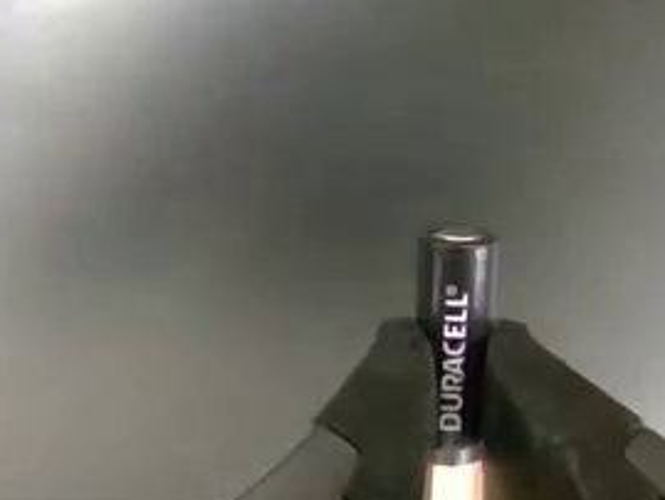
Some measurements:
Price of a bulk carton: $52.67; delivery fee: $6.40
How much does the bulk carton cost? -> The bulk carton costs $52.67.
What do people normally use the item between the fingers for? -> Powering small electronic devices.
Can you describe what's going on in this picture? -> Two dark gripper fingers are holding a Duracell battery upright, with its black part on top and a copper-coloured part below. Behind it is a plain, blurry grey surface with nothing else on it.
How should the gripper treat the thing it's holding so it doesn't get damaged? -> Grip it gently, without crushing or puncturing it.
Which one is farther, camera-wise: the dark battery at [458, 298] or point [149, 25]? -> point [149, 25]
